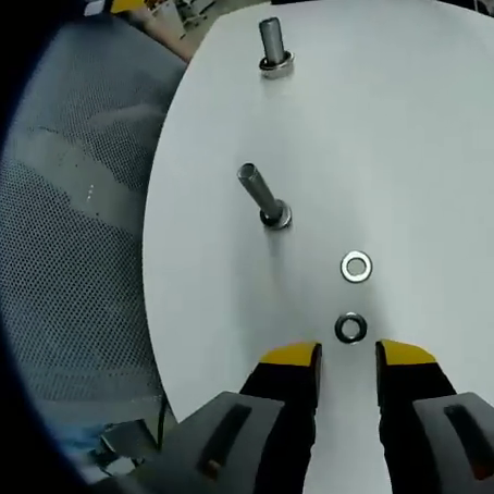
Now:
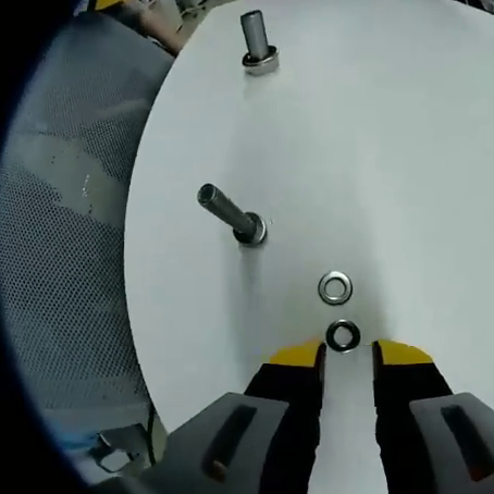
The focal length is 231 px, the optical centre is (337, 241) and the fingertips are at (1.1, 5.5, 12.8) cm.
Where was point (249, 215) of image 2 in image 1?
[276, 201]
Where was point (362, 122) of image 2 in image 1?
[373, 121]
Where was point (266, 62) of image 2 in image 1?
[281, 67]
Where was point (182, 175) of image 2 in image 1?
[202, 171]
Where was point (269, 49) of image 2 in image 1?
[284, 54]
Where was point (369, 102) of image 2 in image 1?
[378, 103]
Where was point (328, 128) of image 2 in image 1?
[342, 126]
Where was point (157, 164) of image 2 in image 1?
[177, 161]
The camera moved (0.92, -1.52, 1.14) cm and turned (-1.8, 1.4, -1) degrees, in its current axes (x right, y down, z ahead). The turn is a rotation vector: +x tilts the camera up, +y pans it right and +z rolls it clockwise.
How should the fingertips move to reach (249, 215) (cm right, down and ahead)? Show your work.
Match in image 1: (276, 201)
Lens distortion: small
Without the rotation = (276, 201) rotated by (1.8, -1.4, 1) degrees = (270, 192)
Parallax in y = 192 - 215 = -23 px
Pixels from centre = 192 - 241 = -49 px
Depth = (focal length * move down - pixels from centre * move ahead) / parallax = (231 * (-1.52) - (-49) * 1.14) / (-23) = (-351.12 - (-55.86)) / (-23) = -295.26 / (-23) = 12.8 cm
Right of the camera ≈ -5.1 cm
Down from the camera ≈ -1.5 cm
Offset = (right, down, depth) - fingertips = (-5.1, -1.5, 12.8) - (1.1, 5.5, 12.8) = (-6.2, -7.0, 0.0) cm
Is that point where the fingertips would close? no
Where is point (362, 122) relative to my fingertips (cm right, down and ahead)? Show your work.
Match in image 1: (373, 121)
Lens distortion: too large to triangulate
Estimated depth ≈ 16.0 cm
Right of the camera ≈ 2.0 cm
Down from the camera ≈ -9.2 cm
Offset = (right, down, depth) - fingertips = (2.0, -9.2, 16.0) - (1.1, 5.5, 12.8) = (0.9, -14.7, 3.2) cm
Is that point where the fingertips would close? no
